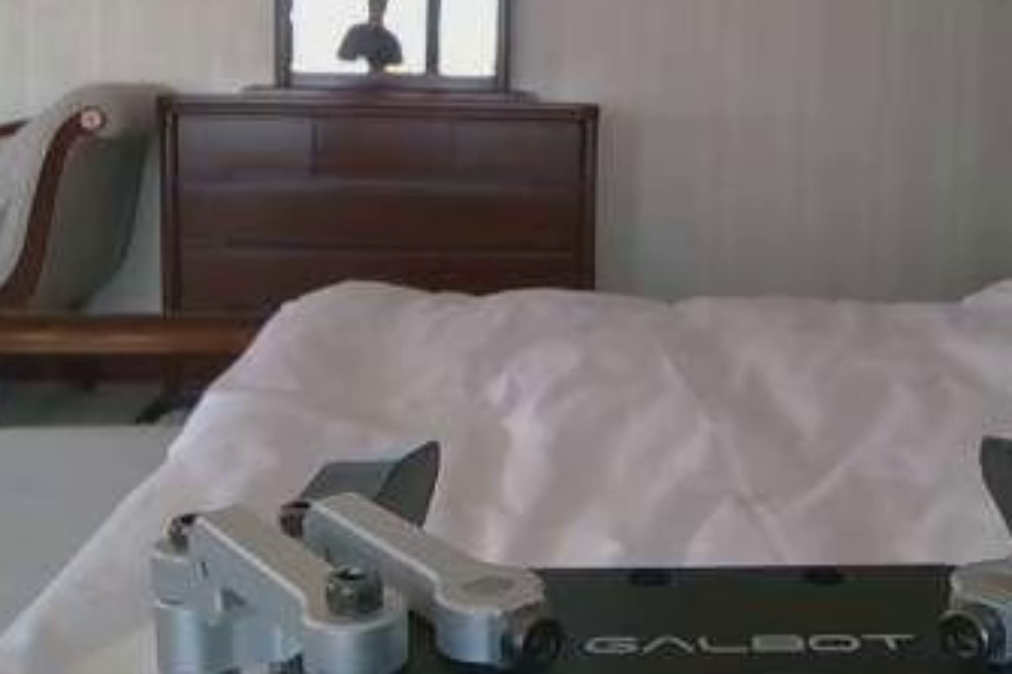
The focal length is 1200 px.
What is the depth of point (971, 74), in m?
3.939
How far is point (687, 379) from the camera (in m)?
1.261
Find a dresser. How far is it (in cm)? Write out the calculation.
Position in the image: (297, 191)
Edge pixels: (164, 202), (593, 202)
Span in the image = 593 - 164 = 429 px
Physical span ~ 112.9 cm
Depth = focal length * physical span / span in the image = 1200 * 112.9 / 429 = 315.8 cm
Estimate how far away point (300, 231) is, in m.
3.173
